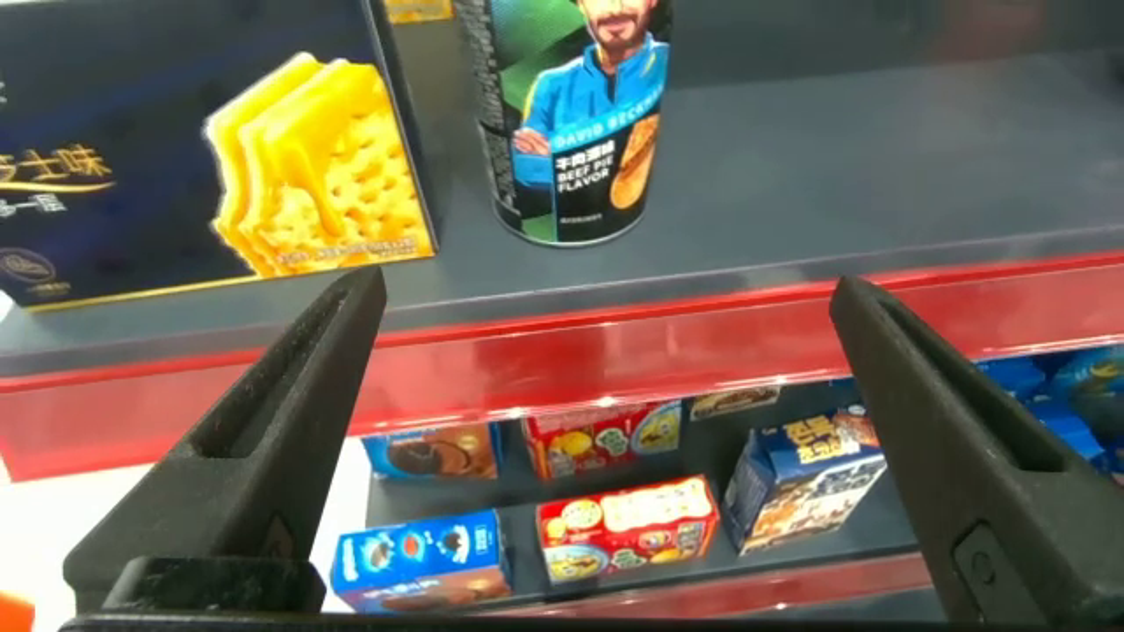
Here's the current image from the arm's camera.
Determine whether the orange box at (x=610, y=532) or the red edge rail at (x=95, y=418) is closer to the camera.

The red edge rail, I think.

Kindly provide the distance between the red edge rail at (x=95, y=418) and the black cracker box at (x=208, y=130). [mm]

It's about 113 mm.

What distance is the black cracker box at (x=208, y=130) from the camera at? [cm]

Somewhere near 17.1 cm.

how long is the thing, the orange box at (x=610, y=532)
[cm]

Maybe 14.2 cm.

